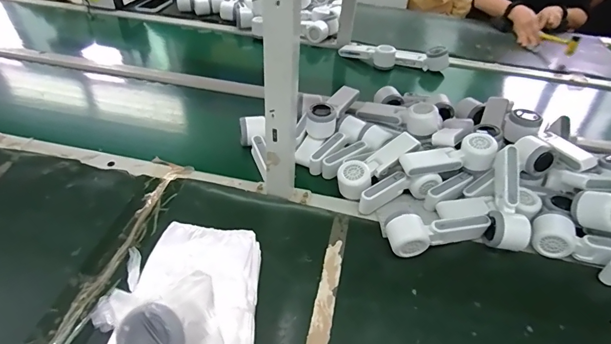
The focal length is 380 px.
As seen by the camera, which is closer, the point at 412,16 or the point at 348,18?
the point at 348,18

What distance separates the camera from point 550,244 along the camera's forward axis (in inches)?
23.41

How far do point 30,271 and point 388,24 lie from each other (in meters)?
1.343

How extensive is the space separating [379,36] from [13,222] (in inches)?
47.56

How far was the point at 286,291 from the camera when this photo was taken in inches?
21.45

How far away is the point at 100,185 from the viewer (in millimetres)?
680

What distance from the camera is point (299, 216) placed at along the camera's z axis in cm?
64.3

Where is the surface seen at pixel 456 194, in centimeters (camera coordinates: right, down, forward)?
(26.9, 4.0, 68.6)

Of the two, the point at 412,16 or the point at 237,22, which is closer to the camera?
the point at 237,22

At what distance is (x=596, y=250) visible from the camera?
1.925ft

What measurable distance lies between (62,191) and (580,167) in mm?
888

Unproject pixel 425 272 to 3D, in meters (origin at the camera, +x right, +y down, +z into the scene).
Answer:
(0.183, 0.154, 0.586)

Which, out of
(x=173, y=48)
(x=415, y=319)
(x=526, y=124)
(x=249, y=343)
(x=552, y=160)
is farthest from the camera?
(x=173, y=48)

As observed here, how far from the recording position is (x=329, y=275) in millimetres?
567

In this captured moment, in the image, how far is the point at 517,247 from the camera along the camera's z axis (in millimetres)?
597

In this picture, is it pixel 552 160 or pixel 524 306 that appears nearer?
pixel 524 306

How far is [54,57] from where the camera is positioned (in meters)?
1.044

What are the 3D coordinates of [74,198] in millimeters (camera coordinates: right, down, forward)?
(-392, 44, 652)

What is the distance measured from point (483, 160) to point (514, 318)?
0.864ft

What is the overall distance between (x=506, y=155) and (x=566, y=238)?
0.153 m

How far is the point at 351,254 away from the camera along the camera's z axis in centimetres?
59.9

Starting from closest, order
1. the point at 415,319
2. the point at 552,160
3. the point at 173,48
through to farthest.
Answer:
1. the point at 415,319
2. the point at 552,160
3. the point at 173,48

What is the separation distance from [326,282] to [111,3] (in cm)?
120.7
